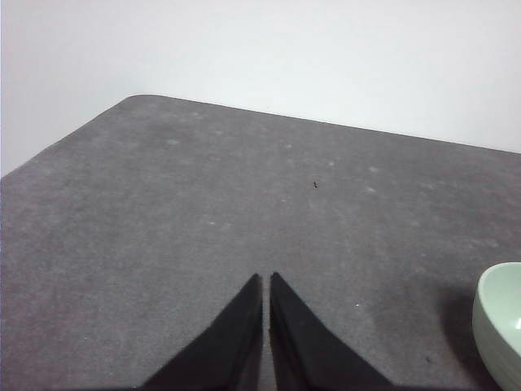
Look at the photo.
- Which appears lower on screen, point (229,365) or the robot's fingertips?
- Point (229,365).
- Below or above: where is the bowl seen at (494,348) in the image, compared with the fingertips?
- Below.
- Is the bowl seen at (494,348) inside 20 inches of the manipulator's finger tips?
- Yes.
